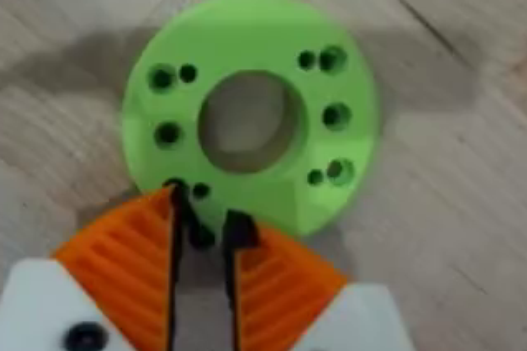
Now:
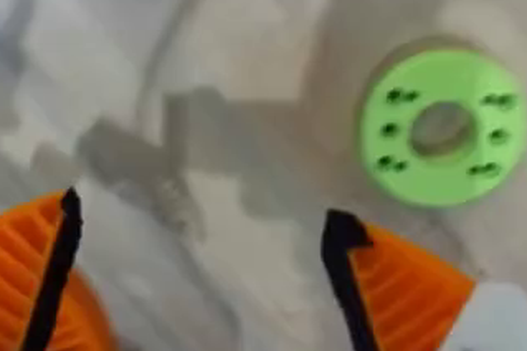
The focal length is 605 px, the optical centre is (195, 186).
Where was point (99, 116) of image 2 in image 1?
out of view
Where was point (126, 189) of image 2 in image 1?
out of view
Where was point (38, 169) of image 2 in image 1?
out of view
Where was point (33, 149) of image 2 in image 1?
out of view
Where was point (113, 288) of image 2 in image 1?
out of view
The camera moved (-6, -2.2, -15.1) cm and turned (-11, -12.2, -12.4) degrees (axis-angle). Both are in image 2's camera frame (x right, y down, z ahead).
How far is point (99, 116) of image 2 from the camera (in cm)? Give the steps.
Match in image 1: out of view, so can't triangulate
Estimated depth ≈ 39.0 cm
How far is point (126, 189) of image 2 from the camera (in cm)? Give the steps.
Match in image 1: out of view, so can't triangulate
Estimated depth ≈ 40.4 cm
